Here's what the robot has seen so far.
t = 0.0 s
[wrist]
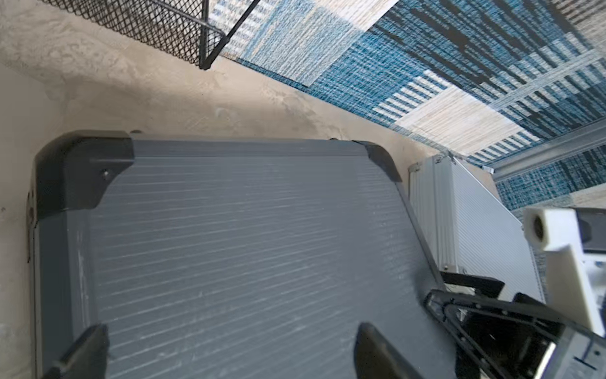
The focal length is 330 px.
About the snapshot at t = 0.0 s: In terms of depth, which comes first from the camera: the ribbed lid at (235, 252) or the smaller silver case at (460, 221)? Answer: ribbed lid
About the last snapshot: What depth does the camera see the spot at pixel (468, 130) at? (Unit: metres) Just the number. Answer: 0.687
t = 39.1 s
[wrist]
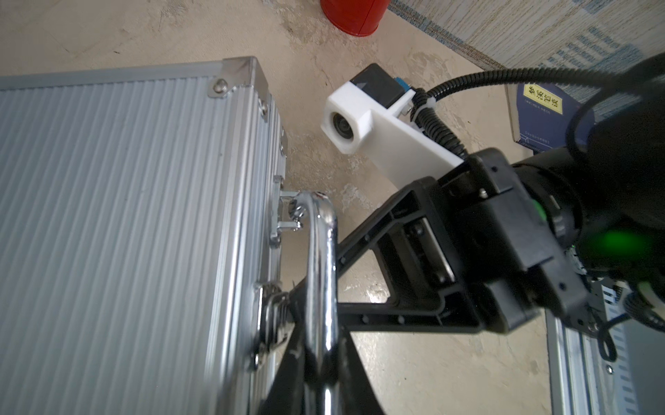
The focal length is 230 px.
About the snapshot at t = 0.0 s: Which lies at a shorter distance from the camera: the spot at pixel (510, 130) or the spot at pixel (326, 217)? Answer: spot at pixel (326, 217)
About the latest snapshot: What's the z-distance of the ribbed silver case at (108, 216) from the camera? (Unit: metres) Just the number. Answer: 0.092
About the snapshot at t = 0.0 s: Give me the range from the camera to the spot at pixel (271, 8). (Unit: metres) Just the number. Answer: 0.378
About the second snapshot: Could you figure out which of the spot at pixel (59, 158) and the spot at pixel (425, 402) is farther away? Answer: spot at pixel (425, 402)
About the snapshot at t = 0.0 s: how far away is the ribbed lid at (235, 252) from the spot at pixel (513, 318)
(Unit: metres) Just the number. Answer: 0.223
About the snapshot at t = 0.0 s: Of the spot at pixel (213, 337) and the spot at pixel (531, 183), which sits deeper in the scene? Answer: spot at pixel (531, 183)
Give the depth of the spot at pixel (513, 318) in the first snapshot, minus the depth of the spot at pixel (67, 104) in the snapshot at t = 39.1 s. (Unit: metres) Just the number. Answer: 0.183
